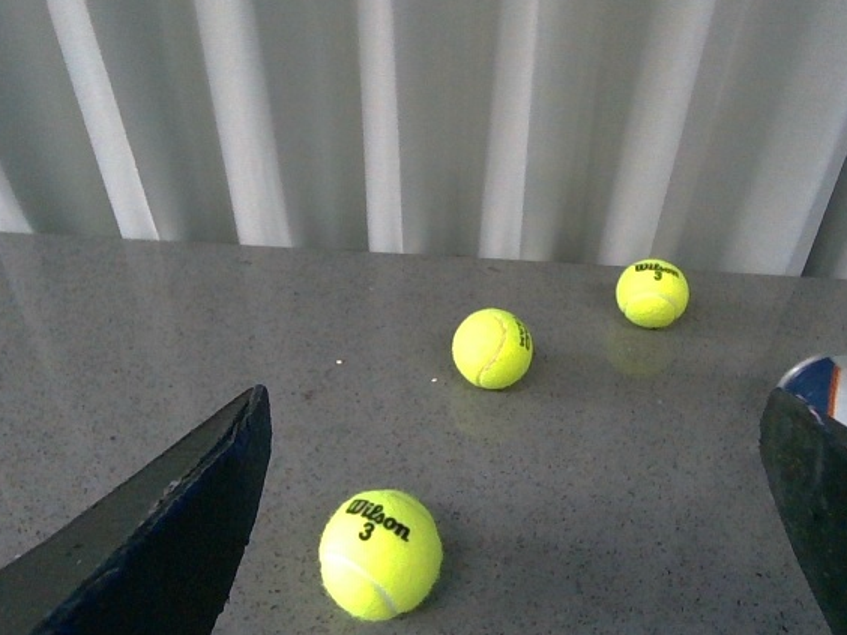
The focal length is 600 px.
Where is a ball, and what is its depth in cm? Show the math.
Location: (382, 548)
Endpoints: (320, 563), (440, 546)
Span in the image = √((440 - 320)² + (563 - 546)²) = 121 px
Physical span ≈ 6.5 cm
Distance = focal length · physical span / span in the image = 600 · 6.5 / 121 = 32.2 cm
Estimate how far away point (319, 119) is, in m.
0.65
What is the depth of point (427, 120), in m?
0.63
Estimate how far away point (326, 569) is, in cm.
31.1
